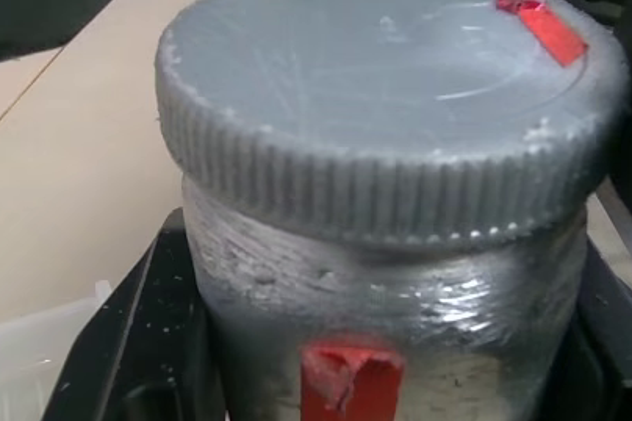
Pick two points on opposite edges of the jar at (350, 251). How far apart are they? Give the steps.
Actual size ≈ 4.0 cm
Opposite edges: (193, 256), (585, 244)
Size in pixels = √((585 − 193)² + (256 − 244)²) = 392 px
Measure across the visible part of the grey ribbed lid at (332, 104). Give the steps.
Actual size ≈ 4.2 cm
Opposite edges: (158, 104), (624, 104)
Size in pixels = 624 − 158 = 466 px
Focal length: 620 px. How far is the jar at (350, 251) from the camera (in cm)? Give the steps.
Depth = focal length × actual size ÷ size in pixels = 620 × 4.0 ÷ 392 = 6.3 cm
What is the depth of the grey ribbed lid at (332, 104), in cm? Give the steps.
Depth = focal length × actual size ÷ size in pixels = 620 × 4.2 ÷ 466 = 5.6 cm
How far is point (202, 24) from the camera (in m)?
0.063
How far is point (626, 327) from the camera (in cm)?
6.4
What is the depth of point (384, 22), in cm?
6.4
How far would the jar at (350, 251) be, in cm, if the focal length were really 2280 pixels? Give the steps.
Depth = focal length × actual size ÷ size in pixels = 2280 × 4.0 ÷ 392 = 23.3 cm
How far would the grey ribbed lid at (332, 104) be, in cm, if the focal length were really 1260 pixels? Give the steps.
Depth = focal length × actual size ÷ size in pixels = 1260 × 4.2 ÷ 466 = 11.4 cm
